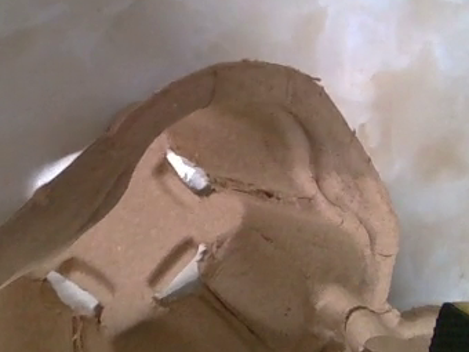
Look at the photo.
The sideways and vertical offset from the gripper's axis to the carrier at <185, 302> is 0.6 cm to the right and 4.9 cm down.
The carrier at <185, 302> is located 7.5 cm from the end effector's fingertips.
